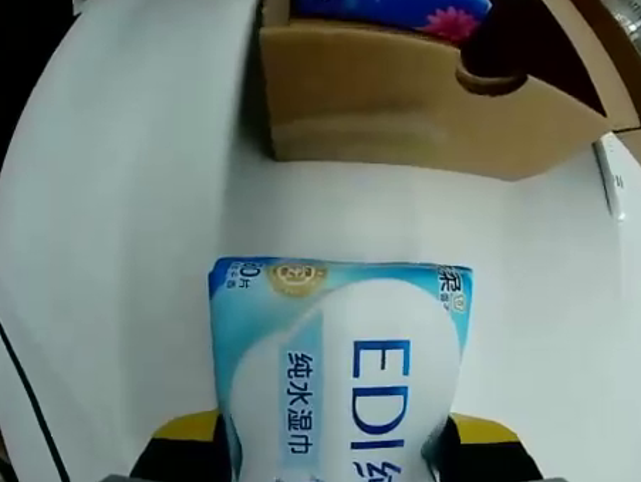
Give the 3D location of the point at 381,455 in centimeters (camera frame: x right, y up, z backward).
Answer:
(1.9, -6.6, -7.4)

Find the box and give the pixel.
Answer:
(415, 114)

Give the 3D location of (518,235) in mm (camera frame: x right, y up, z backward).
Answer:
(128, 8, -165)

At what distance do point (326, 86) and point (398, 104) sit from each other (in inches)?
1.16

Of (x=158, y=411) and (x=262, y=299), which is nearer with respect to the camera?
(x=262, y=299)

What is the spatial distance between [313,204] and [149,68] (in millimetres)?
172

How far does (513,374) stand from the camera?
148mm

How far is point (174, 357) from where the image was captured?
0.140 m

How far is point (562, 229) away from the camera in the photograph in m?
0.170

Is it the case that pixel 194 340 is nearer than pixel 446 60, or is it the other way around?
pixel 446 60

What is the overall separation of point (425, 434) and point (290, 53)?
12.8 cm

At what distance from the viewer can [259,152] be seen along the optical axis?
0.164m

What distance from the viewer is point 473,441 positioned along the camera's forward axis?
69mm

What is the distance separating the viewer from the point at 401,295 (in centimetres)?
8.6

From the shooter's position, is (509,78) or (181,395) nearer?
(509,78)

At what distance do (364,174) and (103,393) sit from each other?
20.7cm

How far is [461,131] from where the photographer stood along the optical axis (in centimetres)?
12.0

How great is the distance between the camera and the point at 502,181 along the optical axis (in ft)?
0.563
